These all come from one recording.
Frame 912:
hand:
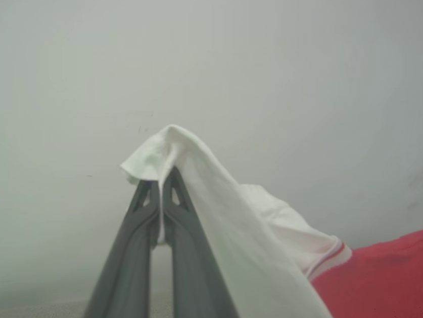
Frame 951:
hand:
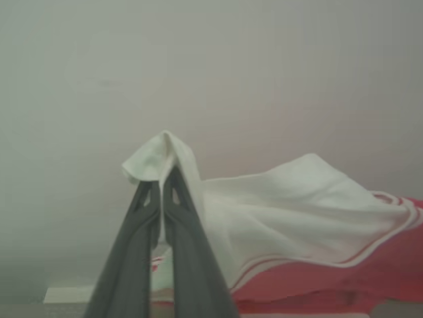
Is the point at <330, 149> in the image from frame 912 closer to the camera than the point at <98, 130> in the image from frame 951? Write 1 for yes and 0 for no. 0
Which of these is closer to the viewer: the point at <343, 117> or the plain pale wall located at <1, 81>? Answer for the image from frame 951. the plain pale wall located at <1, 81>
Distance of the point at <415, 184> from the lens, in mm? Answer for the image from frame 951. 382 mm
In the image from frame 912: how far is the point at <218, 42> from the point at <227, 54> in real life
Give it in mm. 29 mm
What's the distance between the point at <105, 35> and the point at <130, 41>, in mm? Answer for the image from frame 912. 43 mm
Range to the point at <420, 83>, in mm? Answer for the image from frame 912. 619 mm
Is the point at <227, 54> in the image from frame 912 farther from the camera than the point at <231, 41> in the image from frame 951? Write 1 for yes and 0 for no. 1
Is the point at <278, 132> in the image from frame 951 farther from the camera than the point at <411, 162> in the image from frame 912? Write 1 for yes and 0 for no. 0
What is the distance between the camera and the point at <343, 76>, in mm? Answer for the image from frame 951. 287 mm
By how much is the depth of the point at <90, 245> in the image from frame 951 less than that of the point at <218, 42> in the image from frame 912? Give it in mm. 106 mm
